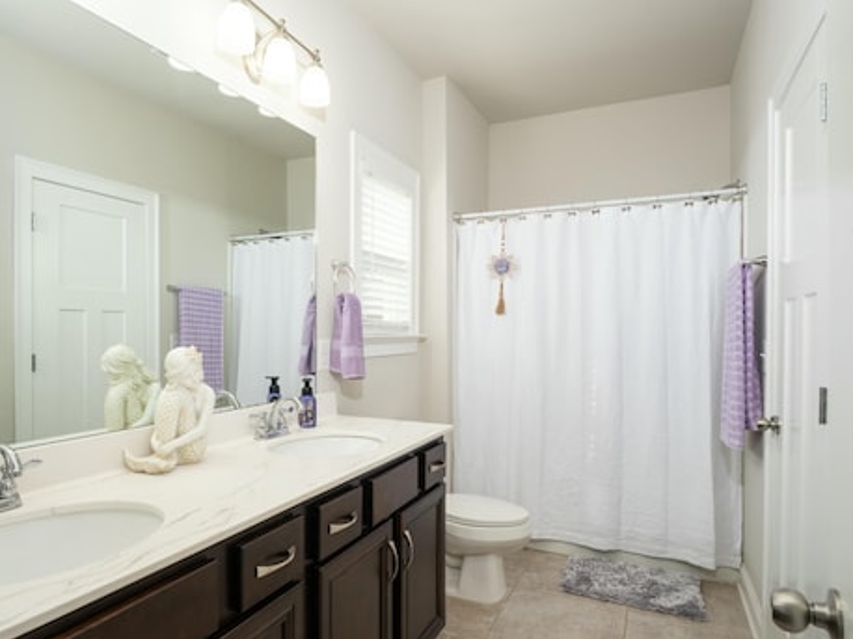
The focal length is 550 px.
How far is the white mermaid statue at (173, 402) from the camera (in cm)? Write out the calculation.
Endpoints: (197, 348), (142, 473)
Physical span ≈ 36.4 cm
Span in pixels = √((197 - 142)² + (473 - 348)²) = 137 px
Distance from the camera = focal length × physical span / span in pixels = 550 × 36.4 / 137 = 146.1 cm
